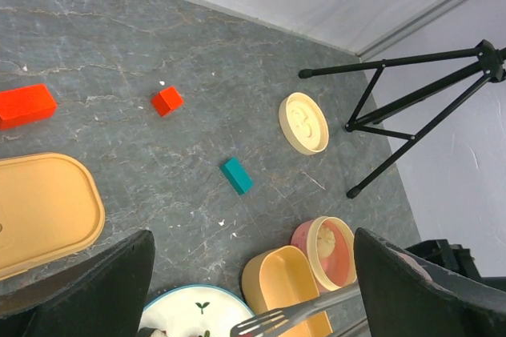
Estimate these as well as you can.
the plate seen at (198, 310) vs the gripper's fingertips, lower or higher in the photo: Lower.
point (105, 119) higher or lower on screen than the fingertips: Higher.
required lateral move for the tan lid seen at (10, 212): Left.
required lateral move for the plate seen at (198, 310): Left.
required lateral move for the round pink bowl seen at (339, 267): Right.
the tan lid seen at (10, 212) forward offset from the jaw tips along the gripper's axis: 10.0 cm.
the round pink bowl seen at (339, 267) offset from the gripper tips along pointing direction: 18.1 cm.
